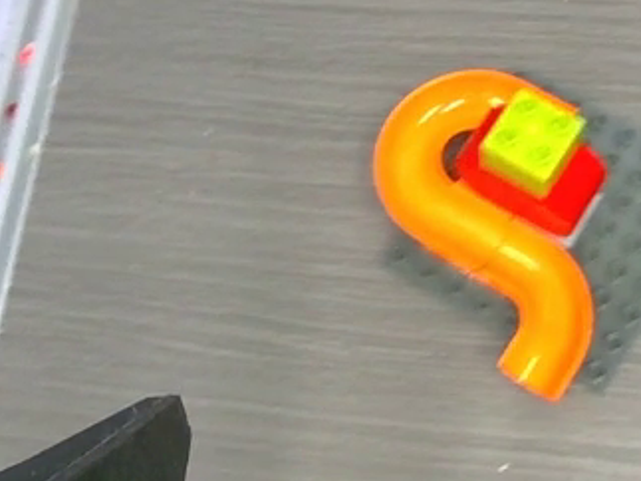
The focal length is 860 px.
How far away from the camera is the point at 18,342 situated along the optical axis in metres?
0.470

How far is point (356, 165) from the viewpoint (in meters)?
0.462

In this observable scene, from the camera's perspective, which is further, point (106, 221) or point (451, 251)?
point (106, 221)

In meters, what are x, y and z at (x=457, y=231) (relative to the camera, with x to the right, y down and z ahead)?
(0.066, -0.004, 0.407)

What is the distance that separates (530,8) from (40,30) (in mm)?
284

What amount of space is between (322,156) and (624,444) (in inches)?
8.48

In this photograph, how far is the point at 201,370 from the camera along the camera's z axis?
1.455 feet

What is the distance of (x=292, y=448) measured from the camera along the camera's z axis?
0.421 metres

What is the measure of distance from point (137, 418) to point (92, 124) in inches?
15.49

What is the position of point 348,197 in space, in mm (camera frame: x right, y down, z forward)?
(16, -22, 457)

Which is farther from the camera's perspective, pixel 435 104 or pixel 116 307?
pixel 116 307

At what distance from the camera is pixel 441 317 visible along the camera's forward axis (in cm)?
42.5

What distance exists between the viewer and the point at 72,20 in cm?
53.1

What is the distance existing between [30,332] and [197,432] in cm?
10.7

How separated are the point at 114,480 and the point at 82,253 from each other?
0.373 metres

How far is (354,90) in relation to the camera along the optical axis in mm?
476

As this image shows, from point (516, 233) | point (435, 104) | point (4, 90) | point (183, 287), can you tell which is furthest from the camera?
point (4, 90)

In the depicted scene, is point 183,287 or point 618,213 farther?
point 183,287

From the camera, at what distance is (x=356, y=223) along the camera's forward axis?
451mm

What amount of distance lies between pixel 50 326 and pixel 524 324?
0.247 m

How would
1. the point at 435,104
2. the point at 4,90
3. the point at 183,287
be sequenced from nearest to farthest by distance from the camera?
the point at 435,104, the point at 183,287, the point at 4,90

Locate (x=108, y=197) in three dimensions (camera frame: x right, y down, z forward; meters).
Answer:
(-0.111, -0.022, 0.487)

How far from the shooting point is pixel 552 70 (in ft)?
1.494
